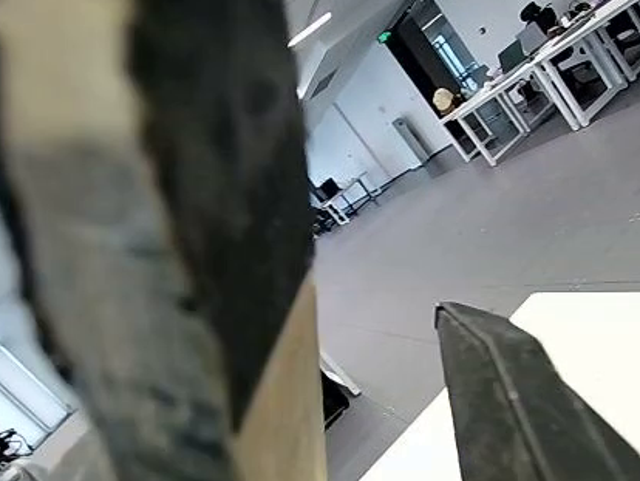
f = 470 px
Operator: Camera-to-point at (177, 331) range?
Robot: 0.047 m.
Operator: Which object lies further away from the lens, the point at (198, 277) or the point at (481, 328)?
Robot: The point at (481, 328).
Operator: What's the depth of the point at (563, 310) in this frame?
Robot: 0.640 m.
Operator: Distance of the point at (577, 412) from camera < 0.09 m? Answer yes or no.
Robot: Yes.
